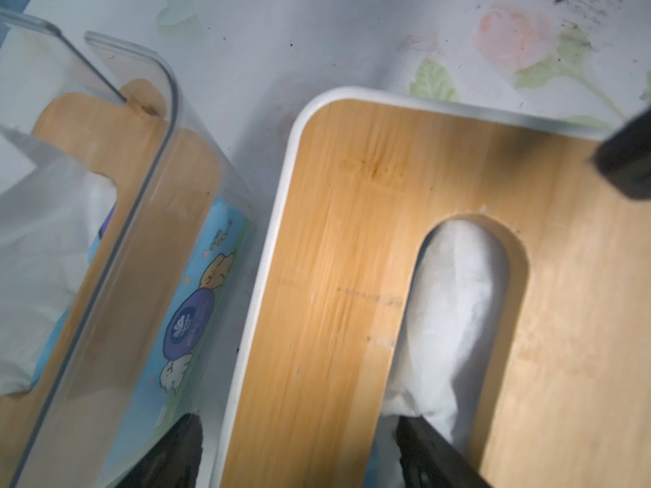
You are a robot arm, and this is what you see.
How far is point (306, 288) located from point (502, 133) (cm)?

8

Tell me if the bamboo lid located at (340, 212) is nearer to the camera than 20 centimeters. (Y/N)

Y.

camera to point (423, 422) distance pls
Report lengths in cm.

9

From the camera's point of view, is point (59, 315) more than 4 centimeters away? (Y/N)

Y.

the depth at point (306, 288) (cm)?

9

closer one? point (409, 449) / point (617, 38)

point (409, 449)

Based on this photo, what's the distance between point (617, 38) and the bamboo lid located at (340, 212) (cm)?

24

